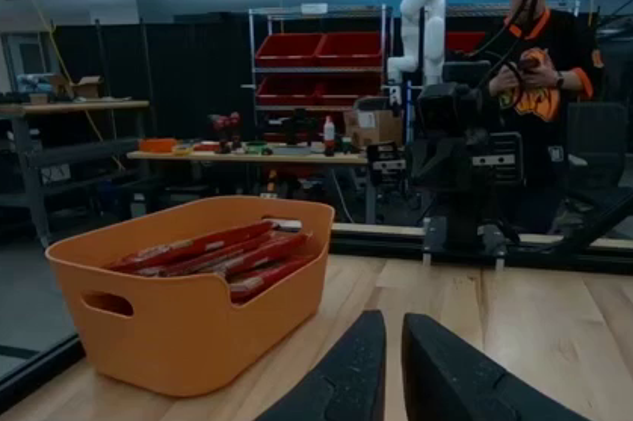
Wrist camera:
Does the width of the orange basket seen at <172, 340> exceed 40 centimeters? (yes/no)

No.

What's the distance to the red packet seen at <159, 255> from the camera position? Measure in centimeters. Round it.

~47 centimeters.

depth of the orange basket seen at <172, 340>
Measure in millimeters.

~394 millimeters.

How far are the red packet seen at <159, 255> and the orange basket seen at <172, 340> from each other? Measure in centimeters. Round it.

~11 centimeters.

